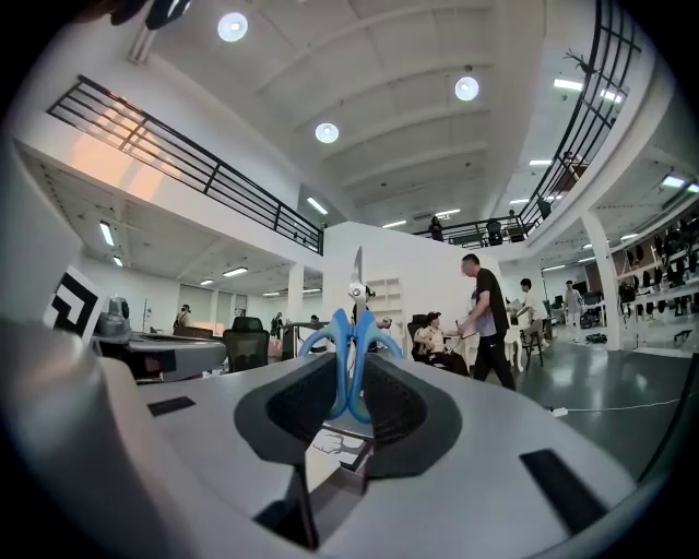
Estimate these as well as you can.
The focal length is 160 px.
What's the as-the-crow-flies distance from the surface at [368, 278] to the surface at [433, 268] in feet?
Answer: 4.3 feet
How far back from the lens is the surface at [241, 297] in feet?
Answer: 20.3 feet
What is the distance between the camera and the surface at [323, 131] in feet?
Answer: 9.7 feet
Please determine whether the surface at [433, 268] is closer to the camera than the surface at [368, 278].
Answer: yes
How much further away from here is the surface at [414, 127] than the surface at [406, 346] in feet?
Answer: 2.3 feet
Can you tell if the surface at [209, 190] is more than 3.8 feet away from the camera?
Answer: yes
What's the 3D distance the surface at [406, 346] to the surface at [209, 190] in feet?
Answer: 14.4 feet
